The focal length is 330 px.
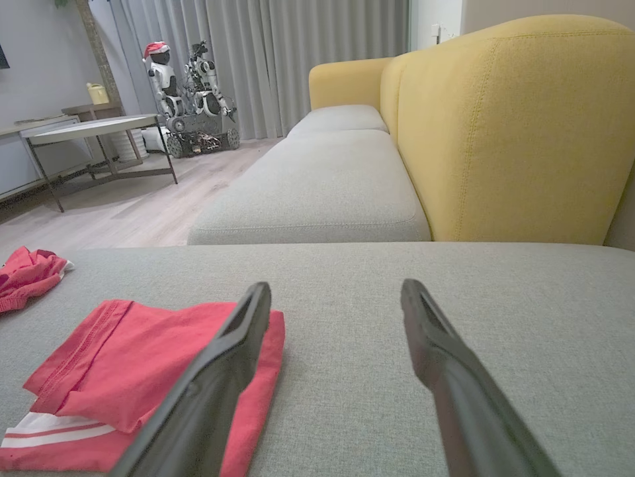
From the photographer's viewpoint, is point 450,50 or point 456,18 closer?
point 450,50

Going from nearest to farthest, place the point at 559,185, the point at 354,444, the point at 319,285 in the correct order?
1. the point at 354,444
2. the point at 319,285
3. the point at 559,185

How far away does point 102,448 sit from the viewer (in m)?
0.243

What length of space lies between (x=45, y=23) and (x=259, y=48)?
1844 mm

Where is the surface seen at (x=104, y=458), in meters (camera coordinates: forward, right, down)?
(0.235, -0.163, 0.167)

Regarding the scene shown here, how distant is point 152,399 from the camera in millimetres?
245

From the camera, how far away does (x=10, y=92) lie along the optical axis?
2.498m

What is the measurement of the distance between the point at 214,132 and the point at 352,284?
3444mm

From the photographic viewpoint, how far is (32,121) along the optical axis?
235.7 centimetres

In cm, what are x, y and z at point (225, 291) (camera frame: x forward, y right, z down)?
(41.6, -11.8, 6.8)

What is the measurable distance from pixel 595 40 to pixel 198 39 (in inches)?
156.84

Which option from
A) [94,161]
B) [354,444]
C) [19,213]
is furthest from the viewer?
[94,161]

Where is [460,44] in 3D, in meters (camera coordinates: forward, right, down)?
(0.679, 0.293, -0.397)

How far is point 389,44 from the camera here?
134.86 inches

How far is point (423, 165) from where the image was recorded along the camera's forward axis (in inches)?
33.19

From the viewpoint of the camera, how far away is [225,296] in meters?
0.407

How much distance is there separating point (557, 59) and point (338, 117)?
170.1 centimetres

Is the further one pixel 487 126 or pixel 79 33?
pixel 79 33

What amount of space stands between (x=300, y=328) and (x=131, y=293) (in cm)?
25.6

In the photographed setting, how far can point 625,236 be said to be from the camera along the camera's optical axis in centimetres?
55.8

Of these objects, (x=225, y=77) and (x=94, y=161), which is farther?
(x=225, y=77)

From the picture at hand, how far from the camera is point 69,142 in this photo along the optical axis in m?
2.534

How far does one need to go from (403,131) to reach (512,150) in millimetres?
762
